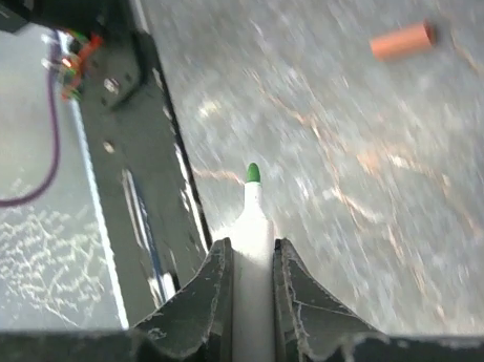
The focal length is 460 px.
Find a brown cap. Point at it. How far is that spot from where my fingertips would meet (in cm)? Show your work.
Where the fingertips would meet: at (256, 248), depth ≈ 15.0 cm
Brown cap: at (406, 41), depth ≈ 23.1 cm
Forward = object depth - fingertip depth = 23.1 - 15.0 = 8.1 cm
Right of the fingertips ≈ 7.6 cm
Down from the fingertips ≈ -9.7 cm
Straight-line distance = √(forward² + right² + down²) = √(8.1² + 7.6² + (-9.7)²) = 14.7 cm
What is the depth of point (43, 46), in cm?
49.4
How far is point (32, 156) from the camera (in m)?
0.511
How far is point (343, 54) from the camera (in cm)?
26.4
